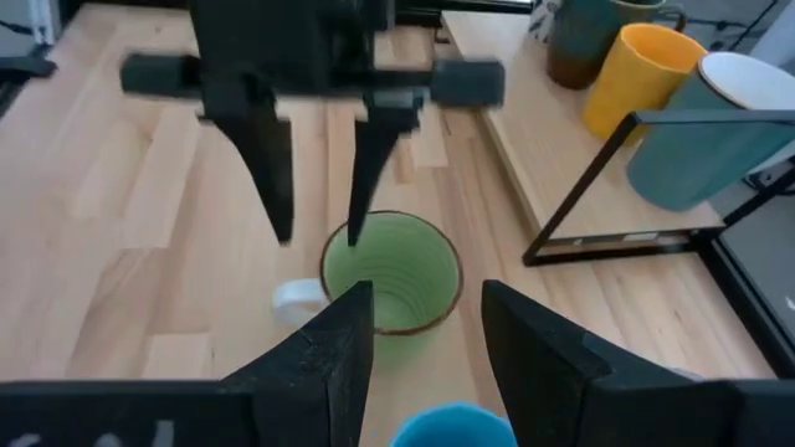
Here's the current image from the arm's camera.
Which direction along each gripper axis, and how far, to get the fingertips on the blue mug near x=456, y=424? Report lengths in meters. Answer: Right 0.024 m, then down 0.124 m, then forward 0.073 m
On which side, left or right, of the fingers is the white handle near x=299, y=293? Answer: Left
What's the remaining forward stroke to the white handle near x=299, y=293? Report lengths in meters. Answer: Approx. 0.135 m
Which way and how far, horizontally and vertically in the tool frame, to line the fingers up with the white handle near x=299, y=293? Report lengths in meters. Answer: Left 0.072 m, then down 0.078 m
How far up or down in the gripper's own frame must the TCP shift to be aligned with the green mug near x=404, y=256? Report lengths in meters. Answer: Down 0.066 m
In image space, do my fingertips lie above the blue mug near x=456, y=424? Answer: Yes
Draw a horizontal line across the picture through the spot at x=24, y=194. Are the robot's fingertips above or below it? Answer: Below
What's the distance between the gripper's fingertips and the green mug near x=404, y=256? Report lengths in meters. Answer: Approx. 0.180 m
